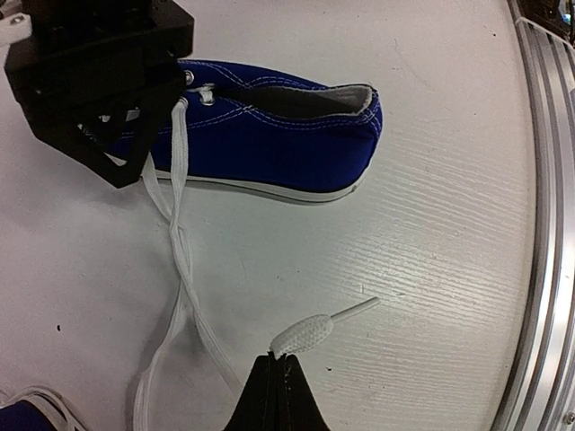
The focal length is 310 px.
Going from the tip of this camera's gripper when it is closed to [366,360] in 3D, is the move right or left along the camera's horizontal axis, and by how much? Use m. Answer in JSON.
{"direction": "right", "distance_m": 0.055}

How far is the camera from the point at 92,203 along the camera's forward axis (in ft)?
0.694

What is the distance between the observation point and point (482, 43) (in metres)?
0.236

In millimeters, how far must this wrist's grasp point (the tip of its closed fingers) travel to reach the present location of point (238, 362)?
101

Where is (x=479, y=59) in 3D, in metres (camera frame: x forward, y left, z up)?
(0.231, -0.196, 0.147)

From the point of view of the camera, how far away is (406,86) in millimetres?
224

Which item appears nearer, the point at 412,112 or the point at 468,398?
the point at 468,398

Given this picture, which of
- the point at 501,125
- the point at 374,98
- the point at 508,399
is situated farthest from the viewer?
the point at 501,125

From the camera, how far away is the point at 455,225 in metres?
0.194

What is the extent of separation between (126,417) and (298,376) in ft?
0.606

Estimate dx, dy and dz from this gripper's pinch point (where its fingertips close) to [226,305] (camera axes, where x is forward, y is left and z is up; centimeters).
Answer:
(9.6, 3.4, -1.0)

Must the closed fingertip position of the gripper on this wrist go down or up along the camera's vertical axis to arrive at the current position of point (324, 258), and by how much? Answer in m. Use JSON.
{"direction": "up", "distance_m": 0.021}

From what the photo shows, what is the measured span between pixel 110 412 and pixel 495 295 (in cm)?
30.0

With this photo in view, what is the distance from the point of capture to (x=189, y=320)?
0.187 m

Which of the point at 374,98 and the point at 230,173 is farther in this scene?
the point at 230,173

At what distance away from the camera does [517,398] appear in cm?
15.1

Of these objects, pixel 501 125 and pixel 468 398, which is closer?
pixel 468 398

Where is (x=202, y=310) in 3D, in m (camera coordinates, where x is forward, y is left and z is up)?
(0.189, 0.050, -0.066)

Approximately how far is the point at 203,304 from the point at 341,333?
9.1cm

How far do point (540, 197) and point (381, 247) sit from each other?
0.155m

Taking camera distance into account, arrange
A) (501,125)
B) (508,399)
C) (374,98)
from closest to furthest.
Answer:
(374,98) < (508,399) < (501,125)

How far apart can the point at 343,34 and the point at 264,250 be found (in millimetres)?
201

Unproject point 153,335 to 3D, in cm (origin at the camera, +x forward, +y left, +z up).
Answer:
(18.6, 8.7, -8.6)

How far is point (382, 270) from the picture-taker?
19.0cm

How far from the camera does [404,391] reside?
16.9 centimetres

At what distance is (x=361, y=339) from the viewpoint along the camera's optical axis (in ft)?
0.590

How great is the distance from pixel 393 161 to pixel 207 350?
182 mm
